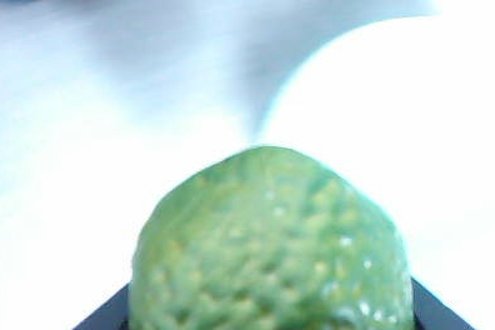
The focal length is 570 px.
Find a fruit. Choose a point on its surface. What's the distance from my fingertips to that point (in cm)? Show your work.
Where the fingertips would meet: pixel (276, 277), depth ≈ 12.3 cm
Fruit: pixel (271, 293), depth ≈ 8.2 cm
Ahead = object depth − fingertip depth = 8.2 − 12.3 = -4.1 cm
Right of the fingertips ≈ -0.1 cm
Down from the fingertips ≈ -0.8 cm
Distance = √(ahead² + right² + down²) = √((-4.1)² + (-0.1)² + (-0.8)²) = 4.2 cm
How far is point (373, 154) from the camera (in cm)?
28.5
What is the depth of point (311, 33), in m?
0.27
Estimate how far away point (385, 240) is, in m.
0.10
